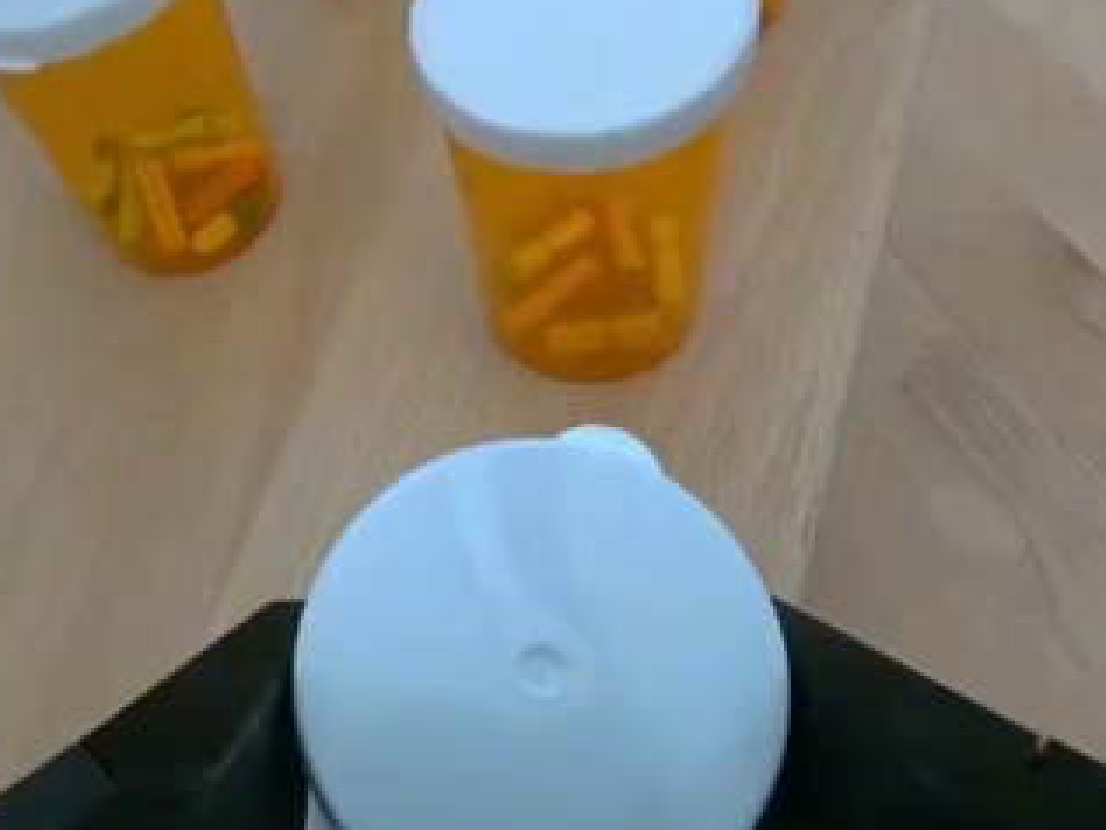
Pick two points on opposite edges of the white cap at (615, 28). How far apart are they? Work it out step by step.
True size: about 4.3 cm
Opposite edges: (411, 28), (754, 28)
Size in pixels = 754 - 411 = 343 px
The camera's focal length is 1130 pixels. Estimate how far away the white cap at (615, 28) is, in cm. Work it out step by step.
Distance = focal length * true size / size in pixels = 1130 * 4.3 / 343 = 14.2 cm
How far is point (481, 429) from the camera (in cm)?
19.4
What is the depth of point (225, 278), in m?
0.218
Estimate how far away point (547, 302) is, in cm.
17.7
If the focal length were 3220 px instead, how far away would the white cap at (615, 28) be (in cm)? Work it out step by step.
Distance = focal length * true size / size in pixels = 3220 * 4.3 / 343 = 40.4 cm
